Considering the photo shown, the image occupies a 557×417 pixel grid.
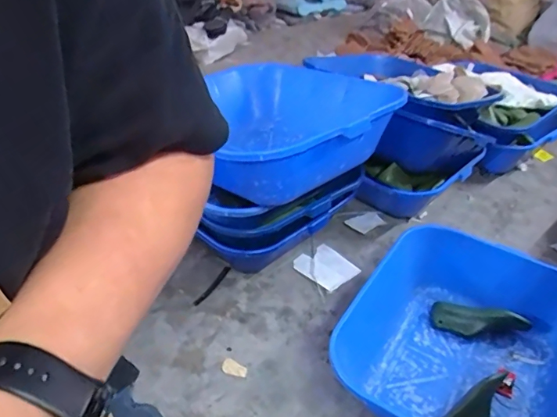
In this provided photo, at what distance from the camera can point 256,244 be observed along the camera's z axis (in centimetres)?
114.7

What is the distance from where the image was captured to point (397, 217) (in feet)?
5.16

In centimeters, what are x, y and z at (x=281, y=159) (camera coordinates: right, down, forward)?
(0.6, -9.4, 90.6)

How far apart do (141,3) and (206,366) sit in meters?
0.98

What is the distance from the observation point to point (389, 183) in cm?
139.1

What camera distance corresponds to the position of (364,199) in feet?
5.25

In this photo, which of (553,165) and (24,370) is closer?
(24,370)

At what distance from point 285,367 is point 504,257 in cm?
62.6

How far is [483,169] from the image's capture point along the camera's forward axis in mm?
1807

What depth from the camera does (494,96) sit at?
1.49m

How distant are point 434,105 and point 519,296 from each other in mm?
549

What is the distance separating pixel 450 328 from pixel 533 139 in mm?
1067

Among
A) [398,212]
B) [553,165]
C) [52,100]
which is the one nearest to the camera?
[52,100]

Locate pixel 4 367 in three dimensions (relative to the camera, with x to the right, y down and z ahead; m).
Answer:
(-0.108, 0.063, 0.187)

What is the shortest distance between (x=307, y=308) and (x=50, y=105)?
1092 mm

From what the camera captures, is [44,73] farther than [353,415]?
No

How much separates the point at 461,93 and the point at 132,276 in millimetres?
1484

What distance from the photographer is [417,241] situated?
1.11m

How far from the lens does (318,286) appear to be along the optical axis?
1.29m

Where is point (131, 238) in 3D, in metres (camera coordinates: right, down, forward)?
(-0.081, 0.017, 0.262)

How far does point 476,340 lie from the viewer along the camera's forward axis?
115.5 cm

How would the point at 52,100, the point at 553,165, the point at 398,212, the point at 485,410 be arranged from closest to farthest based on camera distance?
the point at 52,100, the point at 485,410, the point at 398,212, the point at 553,165

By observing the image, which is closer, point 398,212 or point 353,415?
point 353,415
